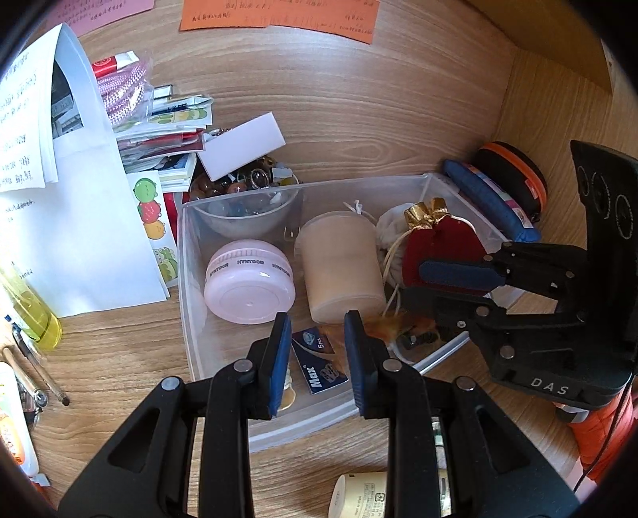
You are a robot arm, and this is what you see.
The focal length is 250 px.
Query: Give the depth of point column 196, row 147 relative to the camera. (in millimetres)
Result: 144
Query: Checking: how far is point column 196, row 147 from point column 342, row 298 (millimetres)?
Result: 144
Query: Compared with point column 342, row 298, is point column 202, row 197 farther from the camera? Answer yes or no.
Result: yes
